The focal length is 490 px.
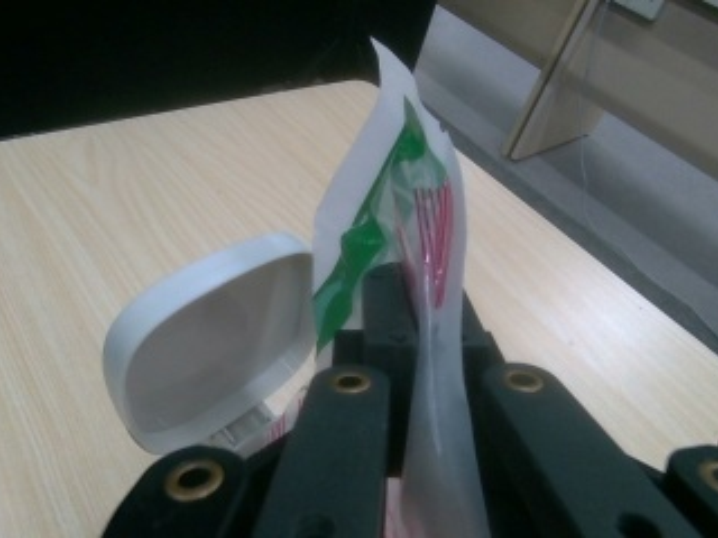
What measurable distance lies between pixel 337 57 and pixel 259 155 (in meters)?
0.845

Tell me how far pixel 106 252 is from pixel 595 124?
226.6 centimetres

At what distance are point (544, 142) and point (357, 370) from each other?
6.773ft

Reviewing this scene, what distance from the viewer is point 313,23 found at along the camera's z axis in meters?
1.073

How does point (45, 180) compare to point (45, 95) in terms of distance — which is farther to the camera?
point (45, 95)

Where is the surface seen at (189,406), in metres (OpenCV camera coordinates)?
(-0.058, 0.047, 0.166)

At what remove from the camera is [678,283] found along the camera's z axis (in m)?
1.627

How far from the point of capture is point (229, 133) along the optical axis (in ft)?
1.575

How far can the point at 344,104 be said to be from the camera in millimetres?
565

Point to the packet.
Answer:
[413,211]

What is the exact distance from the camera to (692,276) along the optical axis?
166.8 centimetres

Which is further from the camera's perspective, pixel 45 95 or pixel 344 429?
pixel 45 95

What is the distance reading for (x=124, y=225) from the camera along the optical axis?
37.3 cm

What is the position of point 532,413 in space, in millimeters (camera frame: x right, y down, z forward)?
(23, 19, 63)

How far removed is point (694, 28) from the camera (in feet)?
4.350

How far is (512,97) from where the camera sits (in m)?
2.249

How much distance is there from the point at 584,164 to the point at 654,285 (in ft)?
2.161
